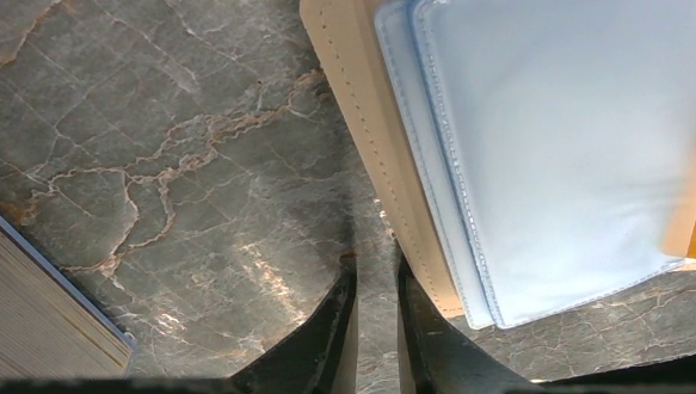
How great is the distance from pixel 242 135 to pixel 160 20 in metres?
0.028

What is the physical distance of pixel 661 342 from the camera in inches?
6.46

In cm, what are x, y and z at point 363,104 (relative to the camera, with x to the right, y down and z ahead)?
(0.3, -1.8, 10.3)

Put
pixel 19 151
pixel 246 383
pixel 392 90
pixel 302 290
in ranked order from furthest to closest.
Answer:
1. pixel 302 290
2. pixel 19 151
3. pixel 392 90
4. pixel 246 383

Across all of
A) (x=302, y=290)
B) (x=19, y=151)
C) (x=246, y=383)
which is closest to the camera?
(x=246, y=383)

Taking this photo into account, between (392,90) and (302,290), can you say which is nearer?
(392,90)

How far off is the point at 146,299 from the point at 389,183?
3.45 inches

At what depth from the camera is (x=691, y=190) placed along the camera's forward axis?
0.360 feet

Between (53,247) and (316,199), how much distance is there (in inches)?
2.91

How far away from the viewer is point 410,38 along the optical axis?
9.0cm

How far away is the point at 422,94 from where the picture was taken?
0.315 ft

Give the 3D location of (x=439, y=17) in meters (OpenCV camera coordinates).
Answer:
(0.015, -0.029, 0.085)

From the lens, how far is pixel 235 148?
11.9 cm

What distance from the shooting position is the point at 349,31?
9.4 cm

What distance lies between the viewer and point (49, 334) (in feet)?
0.454

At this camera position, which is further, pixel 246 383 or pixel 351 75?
pixel 351 75

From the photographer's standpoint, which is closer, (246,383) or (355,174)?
(246,383)

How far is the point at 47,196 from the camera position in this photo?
13.1cm

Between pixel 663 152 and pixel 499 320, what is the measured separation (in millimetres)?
60

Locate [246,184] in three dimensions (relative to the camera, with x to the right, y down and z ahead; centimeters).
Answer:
(-2.4, -0.3, 12.5)

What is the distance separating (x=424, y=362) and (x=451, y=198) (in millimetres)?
40

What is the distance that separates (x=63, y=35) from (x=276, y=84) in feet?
0.132

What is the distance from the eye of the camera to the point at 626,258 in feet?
0.402
